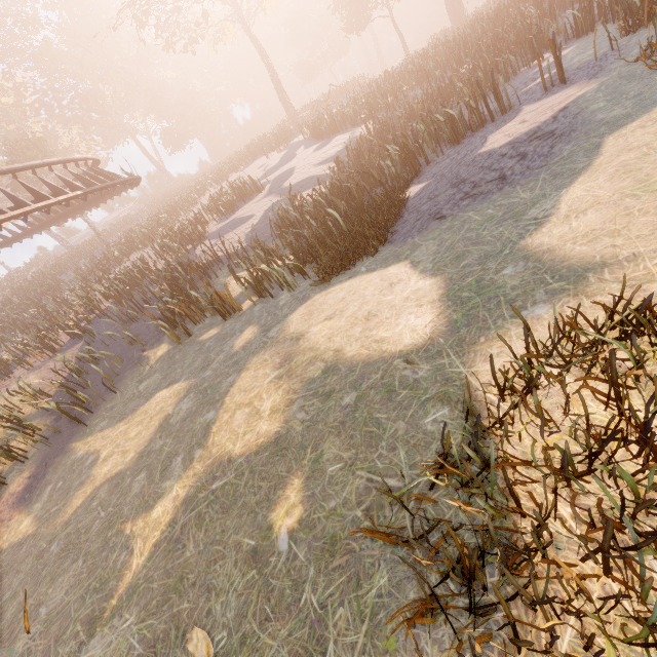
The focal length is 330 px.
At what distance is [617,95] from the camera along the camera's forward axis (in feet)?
19.3

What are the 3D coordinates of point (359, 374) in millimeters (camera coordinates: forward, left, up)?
(4023, -383, -560)

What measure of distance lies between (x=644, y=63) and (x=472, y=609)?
31.5ft

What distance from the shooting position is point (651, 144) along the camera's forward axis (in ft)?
13.7

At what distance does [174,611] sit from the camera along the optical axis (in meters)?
2.94

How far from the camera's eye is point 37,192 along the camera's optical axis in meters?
13.4

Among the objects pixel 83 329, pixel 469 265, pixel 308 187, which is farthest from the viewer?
pixel 308 187

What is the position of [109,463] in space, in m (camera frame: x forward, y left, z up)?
(6.61, 4.41, -2.72)

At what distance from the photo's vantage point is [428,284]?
469 centimetres

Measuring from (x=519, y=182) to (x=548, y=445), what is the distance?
5071 mm

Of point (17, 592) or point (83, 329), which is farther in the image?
point (83, 329)

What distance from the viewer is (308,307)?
6.81 metres

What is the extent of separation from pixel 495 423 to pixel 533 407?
0.33 m

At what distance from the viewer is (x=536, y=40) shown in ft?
39.0

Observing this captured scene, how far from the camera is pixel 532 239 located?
4074mm

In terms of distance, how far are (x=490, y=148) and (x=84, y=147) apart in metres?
61.3

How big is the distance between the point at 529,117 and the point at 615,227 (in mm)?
6324

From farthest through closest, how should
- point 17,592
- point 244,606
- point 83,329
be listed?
point 83,329 → point 17,592 → point 244,606

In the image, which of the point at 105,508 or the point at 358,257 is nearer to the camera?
the point at 105,508

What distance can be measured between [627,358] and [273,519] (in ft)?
10.3

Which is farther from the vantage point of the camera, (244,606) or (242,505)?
(242,505)

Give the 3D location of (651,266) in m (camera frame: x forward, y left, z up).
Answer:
(2.80, -2.76, 0.53)

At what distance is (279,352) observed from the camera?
5.91 meters
